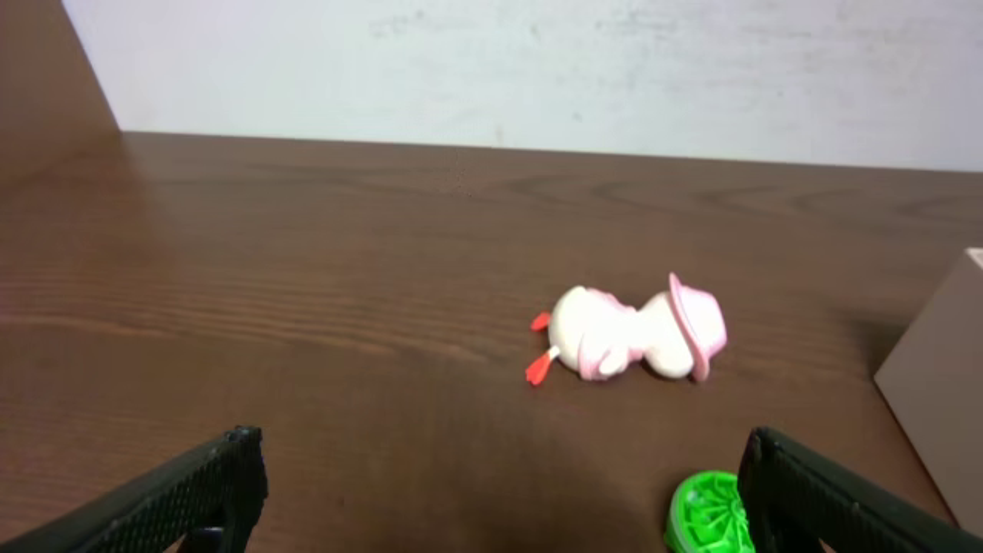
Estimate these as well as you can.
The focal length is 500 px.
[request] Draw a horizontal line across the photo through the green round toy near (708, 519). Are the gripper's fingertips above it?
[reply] Yes
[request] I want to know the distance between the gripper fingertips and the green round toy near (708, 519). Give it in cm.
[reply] Around 17.3cm
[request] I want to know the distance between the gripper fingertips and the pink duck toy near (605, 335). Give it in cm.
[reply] Around 21.3cm
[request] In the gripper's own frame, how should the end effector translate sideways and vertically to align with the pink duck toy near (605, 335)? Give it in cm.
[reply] Right 6.6cm; down 9.0cm
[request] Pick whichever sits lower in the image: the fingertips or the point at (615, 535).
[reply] The point at (615, 535)
